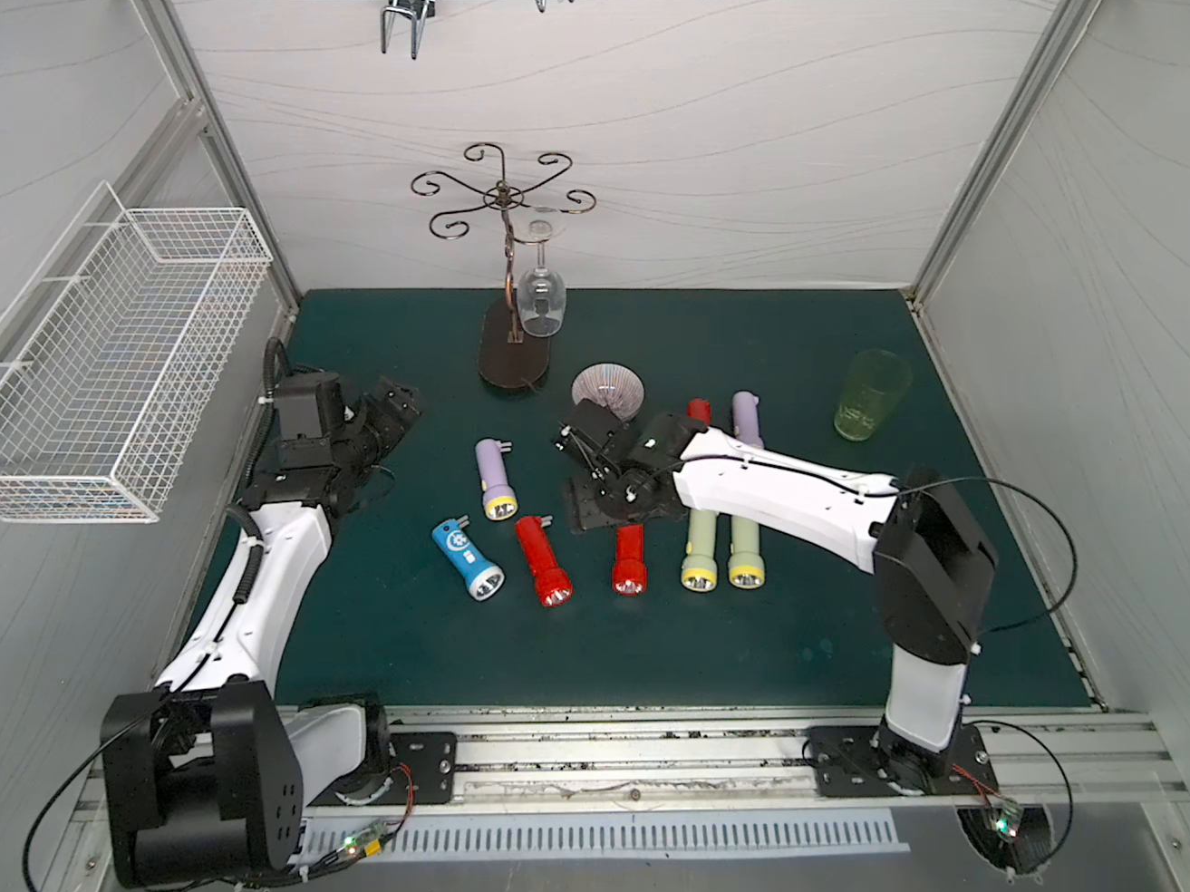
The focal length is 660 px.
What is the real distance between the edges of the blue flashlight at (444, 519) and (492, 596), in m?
0.12
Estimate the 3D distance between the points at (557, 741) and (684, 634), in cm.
20.5
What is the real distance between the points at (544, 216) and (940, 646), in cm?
63.1
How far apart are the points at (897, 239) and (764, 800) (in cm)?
91.2
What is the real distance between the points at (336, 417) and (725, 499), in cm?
38.7
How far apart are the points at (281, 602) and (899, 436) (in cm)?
91.2
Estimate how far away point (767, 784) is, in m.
0.74
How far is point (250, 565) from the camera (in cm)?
50.8
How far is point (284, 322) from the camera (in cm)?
126.0
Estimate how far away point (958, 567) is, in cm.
50.4
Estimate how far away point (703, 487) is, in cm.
57.9
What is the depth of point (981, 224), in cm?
112.0
